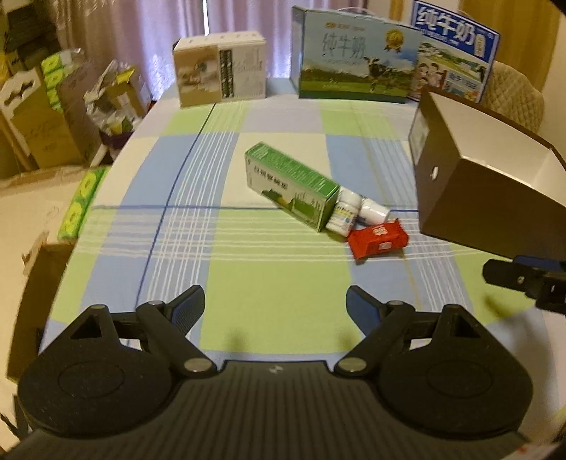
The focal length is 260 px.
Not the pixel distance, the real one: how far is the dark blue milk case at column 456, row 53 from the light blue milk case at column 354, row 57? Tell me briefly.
Just about 275 millimeters.
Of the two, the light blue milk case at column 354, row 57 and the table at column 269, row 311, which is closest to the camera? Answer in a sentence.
I'd say the table.
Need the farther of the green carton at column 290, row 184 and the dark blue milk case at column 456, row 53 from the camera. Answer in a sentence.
The more distant is the dark blue milk case.
